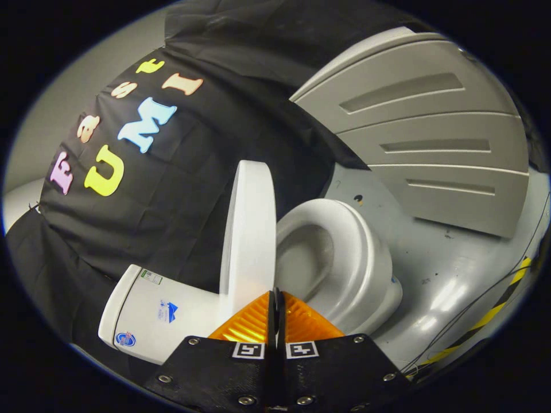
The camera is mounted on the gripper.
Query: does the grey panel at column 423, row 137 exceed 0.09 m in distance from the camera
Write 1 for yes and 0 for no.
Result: 1
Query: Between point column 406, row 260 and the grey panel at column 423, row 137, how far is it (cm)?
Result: 58 cm
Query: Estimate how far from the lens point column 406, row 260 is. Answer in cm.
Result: 55 cm
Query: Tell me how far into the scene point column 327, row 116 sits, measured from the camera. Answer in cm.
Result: 29 cm
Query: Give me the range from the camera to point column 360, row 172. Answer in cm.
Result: 112 cm
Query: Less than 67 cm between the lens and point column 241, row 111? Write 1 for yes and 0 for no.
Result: 0
